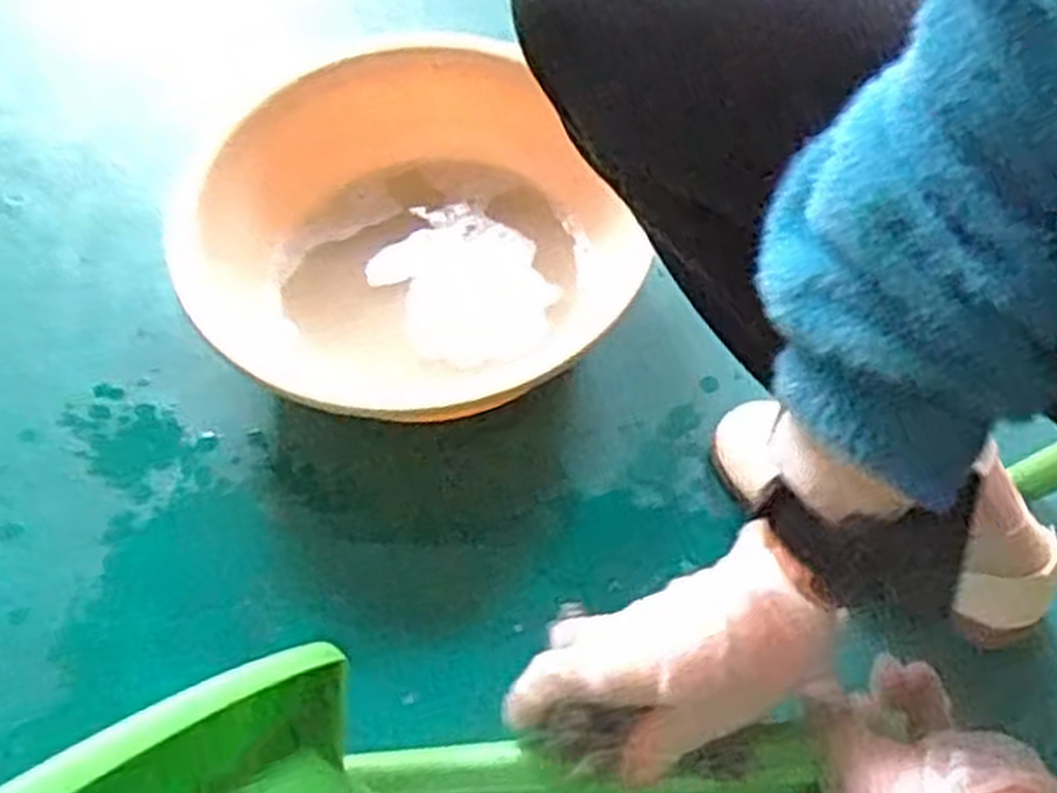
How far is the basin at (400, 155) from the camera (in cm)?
82.3
